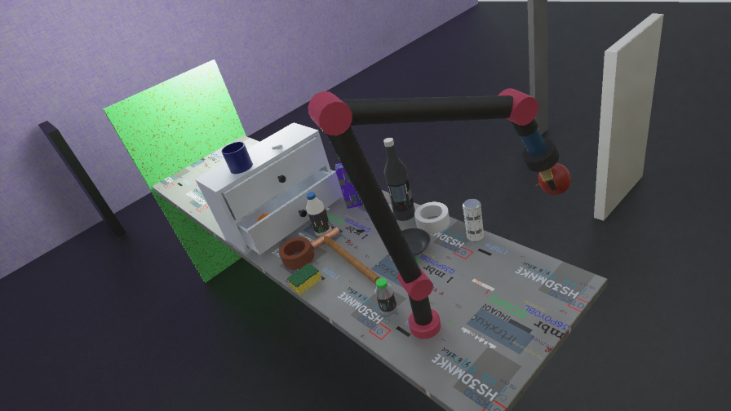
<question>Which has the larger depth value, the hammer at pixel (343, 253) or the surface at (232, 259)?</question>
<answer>The surface at (232, 259).</answer>
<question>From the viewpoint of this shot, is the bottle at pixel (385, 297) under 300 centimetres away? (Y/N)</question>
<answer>Y.</answer>
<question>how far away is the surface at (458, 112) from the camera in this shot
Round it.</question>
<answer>Approx. 95 centimetres.</answer>
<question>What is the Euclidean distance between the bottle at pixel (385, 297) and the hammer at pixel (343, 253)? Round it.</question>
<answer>Approx. 31 centimetres.</answer>
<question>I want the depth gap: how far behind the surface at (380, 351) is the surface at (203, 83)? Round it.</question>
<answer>Approx. 111 centimetres.</answer>
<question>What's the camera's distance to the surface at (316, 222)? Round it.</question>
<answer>Approx. 165 centimetres.</answer>
